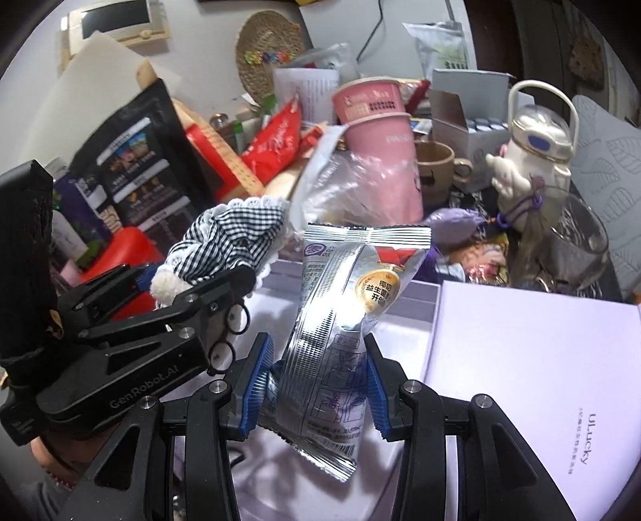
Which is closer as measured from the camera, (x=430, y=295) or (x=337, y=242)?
(x=337, y=242)

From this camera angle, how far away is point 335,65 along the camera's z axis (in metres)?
0.279

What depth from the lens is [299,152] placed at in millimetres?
278

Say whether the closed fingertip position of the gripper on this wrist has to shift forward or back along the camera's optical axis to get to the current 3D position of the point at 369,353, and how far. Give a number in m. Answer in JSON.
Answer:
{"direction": "back", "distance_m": 0.035}

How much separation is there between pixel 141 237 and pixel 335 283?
0.211 metres

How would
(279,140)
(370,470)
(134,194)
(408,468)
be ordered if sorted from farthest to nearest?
1. (279,140)
2. (134,194)
3. (370,470)
4. (408,468)

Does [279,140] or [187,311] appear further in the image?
[279,140]

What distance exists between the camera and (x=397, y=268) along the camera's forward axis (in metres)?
0.097

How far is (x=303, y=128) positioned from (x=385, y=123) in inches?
4.84

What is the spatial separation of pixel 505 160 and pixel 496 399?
25.5cm

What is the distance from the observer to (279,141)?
0.305 metres

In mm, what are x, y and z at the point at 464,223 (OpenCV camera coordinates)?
(136, -45, 193)

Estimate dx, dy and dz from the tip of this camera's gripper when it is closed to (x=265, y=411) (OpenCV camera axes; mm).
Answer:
(-22, 21, -39)

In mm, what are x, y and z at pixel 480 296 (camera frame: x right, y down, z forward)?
(121, 17, 152)

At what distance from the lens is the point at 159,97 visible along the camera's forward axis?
16.4 cm

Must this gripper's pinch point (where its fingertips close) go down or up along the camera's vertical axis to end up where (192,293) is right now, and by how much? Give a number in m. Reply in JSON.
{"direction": "up", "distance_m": 0.026}

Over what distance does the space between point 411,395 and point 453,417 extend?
0.017m

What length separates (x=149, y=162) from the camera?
197 millimetres

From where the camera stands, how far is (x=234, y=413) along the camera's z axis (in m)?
0.066

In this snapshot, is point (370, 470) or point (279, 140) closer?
point (370, 470)

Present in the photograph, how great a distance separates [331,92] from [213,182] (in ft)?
0.702

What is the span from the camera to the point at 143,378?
6.8 cm

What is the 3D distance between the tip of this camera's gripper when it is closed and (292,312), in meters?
0.137

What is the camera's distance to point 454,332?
0.472 feet

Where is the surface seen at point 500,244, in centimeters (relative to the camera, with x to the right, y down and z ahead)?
(18.9, -3.0, 19.9)

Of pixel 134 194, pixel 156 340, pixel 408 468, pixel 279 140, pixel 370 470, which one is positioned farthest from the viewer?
pixel 279 140

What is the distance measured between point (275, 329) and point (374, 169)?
0.615 feet
